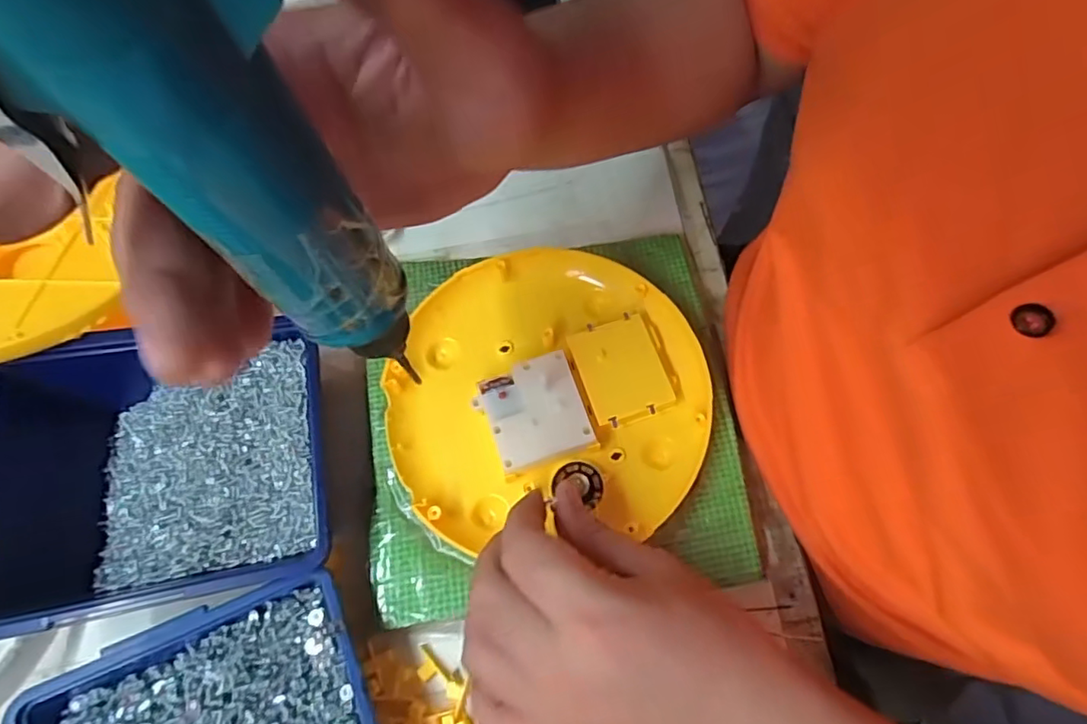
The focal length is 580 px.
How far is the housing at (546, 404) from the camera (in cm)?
34.3
